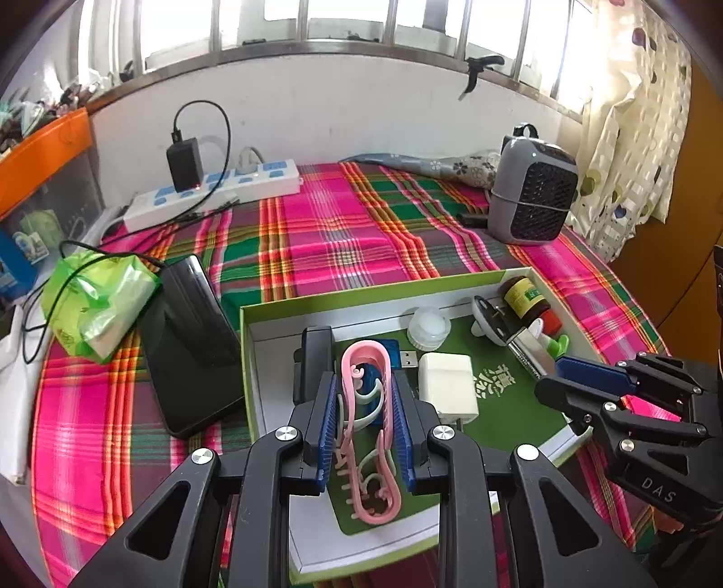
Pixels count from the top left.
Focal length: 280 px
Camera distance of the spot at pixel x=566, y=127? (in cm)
42.9
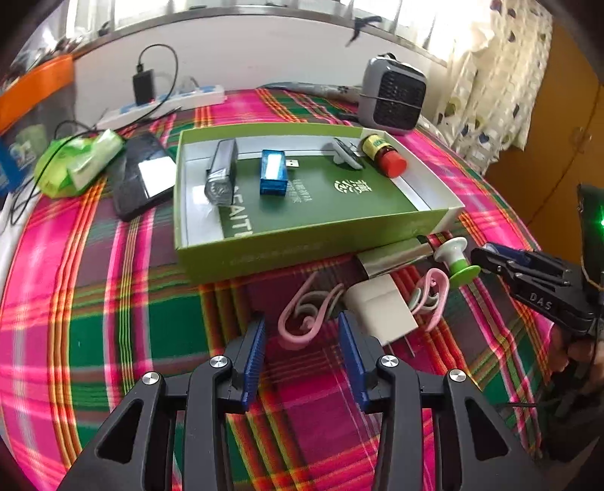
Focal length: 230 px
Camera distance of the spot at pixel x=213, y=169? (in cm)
15.3
